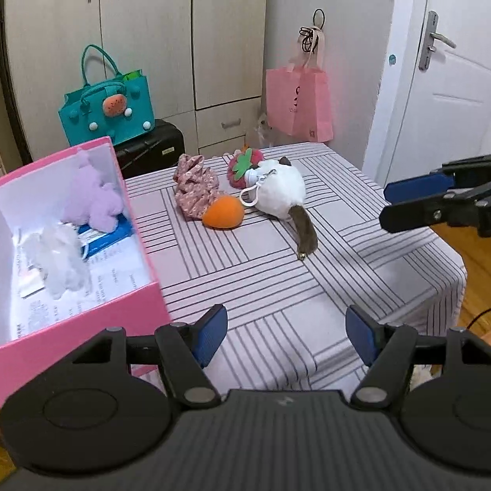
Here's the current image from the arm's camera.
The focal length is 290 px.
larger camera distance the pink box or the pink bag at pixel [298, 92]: The pink bag
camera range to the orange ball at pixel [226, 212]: 0.356 m
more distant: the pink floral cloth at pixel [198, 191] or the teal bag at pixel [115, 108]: The teal bag
